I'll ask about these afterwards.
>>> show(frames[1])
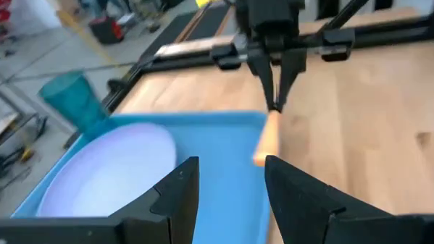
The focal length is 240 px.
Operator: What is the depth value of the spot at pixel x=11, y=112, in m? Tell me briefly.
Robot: Depth: 2.698 m.
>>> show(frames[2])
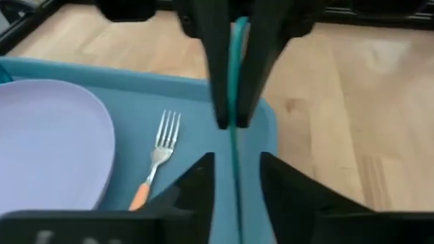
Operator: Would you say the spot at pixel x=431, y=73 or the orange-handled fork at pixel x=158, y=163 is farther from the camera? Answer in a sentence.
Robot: It would be the spot at pixel x=431, y=73.
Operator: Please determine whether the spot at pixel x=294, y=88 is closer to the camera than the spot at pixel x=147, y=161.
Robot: no
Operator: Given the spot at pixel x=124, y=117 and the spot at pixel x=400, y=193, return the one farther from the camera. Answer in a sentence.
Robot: The spot at pixel x=124, y=117 is the farther one.
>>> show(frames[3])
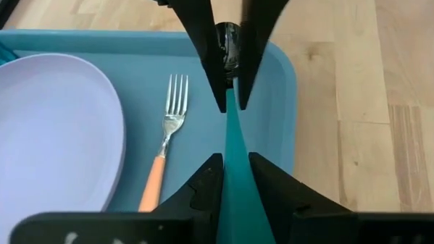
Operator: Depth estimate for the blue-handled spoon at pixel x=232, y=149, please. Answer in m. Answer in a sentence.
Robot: That's 0.101 m.
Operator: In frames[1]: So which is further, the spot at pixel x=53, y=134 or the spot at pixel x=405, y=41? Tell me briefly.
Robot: The spot at pixel x=53, y=134.
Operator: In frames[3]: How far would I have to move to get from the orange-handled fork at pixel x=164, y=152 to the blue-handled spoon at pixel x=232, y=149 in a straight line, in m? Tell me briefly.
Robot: Looks like 0.153 m.
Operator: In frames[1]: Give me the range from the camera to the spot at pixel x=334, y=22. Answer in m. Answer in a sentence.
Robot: It's about 0.507 m away.
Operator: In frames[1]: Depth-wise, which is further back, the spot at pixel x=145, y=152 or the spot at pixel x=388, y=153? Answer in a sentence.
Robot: The spot at pixel x=145, y=152 is further.
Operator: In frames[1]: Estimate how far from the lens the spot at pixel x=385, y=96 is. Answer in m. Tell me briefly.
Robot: Depth: 0.404 m.
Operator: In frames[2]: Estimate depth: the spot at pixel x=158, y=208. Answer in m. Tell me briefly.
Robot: Close to 0.060 m.
